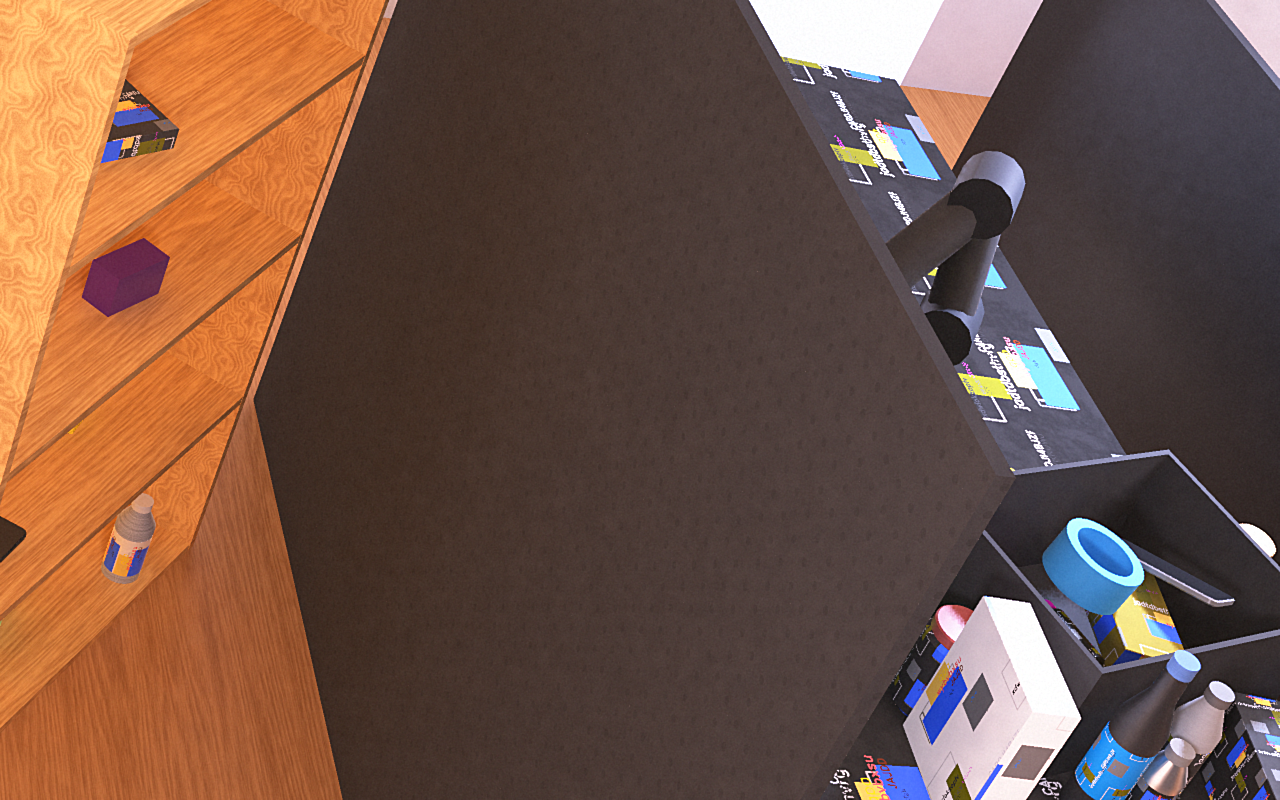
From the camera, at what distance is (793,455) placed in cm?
229.8

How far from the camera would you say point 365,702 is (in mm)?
3300

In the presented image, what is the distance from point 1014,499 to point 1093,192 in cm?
104.0

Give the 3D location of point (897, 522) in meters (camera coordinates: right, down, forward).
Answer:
(0.230, 0.109, 2.116)

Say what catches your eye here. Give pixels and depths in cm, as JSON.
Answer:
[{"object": "bottle", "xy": [1132, 736], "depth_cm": 247.7}, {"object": "phone", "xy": [1180, 578], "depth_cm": 272.9}]

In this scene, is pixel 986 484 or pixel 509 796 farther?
pixel 509 796

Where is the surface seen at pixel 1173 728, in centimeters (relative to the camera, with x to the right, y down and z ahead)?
(57.5, 35.4, 255.9)

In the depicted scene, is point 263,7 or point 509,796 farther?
point 263,7

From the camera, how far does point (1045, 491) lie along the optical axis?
2786 millimetres

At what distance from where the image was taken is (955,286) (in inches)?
117.38

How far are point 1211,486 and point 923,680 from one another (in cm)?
94.7

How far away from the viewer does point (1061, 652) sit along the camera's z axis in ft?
8.279

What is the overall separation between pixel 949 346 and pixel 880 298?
0.841m

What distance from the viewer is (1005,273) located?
346.9cm

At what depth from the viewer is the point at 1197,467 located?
3.366m

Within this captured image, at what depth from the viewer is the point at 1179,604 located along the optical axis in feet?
9.487

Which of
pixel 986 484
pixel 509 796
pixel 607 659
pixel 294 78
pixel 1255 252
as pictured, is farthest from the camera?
pixel 1255 252

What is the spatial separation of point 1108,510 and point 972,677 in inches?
20.90
